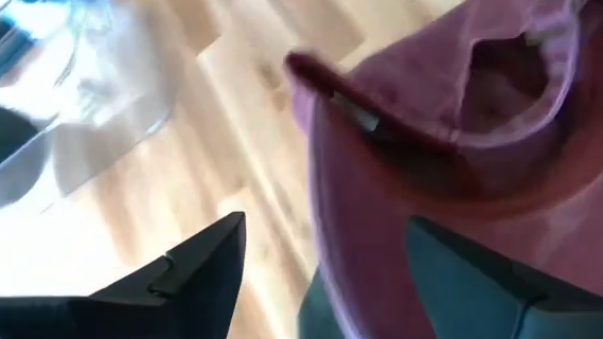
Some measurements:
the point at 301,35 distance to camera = 31 centimetres
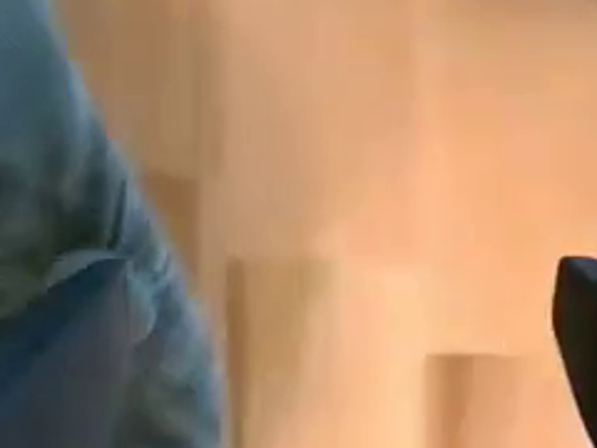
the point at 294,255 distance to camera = 18 centimetres
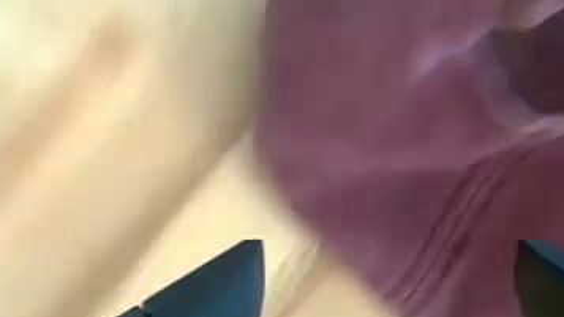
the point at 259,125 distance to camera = 17 centimetres
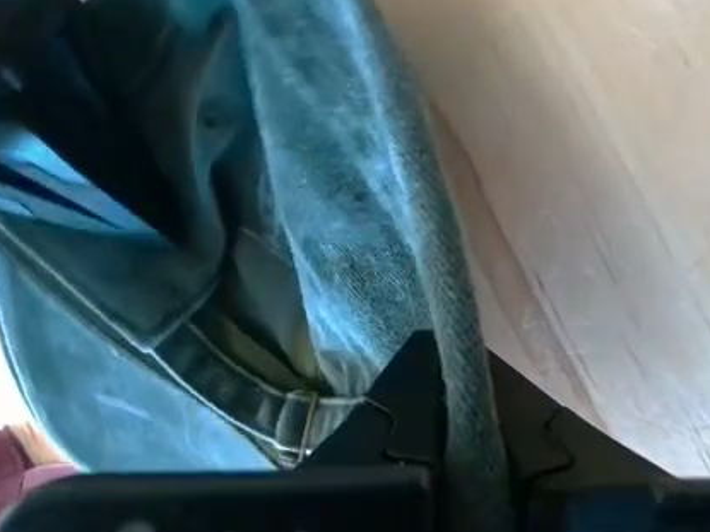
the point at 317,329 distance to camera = 16 centimetres
